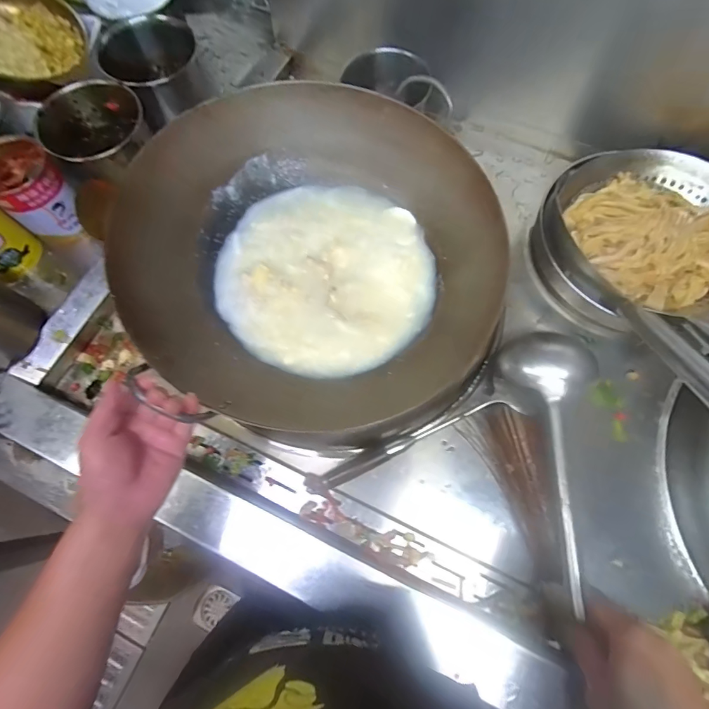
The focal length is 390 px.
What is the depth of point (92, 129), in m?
0.552
